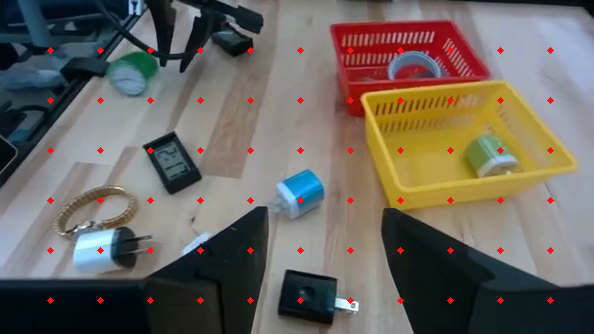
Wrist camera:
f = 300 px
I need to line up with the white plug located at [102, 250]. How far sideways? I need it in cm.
With respect to the gripper tips, the lateral displacement of the white plug located at [102, 250] is 16.0 cm to the left.
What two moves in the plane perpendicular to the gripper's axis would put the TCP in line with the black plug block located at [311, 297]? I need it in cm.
In the plane perpendicular to the gripper's axis, the tool must move to align with the black plug block located at [311, 297] by 0.1 cm to the left and 9.9 cm down.
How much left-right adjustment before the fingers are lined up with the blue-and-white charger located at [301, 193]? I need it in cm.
Compared with the fingertips, the blue-and-white charger located at [301, 193] sits off to the side by 0.7 cm to the left.
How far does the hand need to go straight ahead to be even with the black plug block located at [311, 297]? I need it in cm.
Measured along the approach axis, the fingertips are short of the black plug block located at [311, 297] by 6.5 cm.
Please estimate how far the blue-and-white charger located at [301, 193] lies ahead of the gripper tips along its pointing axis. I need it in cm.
Moving straight along its axis, the tool tip reaches the level of the blue-and-white charger located at [301, 193] after 13.7 cm.
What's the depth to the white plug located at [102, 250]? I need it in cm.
The camera's distance to the white plug located at [102, 250] comes out to 22.9 cm.
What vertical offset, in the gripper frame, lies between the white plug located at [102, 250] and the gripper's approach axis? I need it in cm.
In the gripper frame, the vertical correction needed to align with the white plug located at [102, 250] is 8.3 cm down.
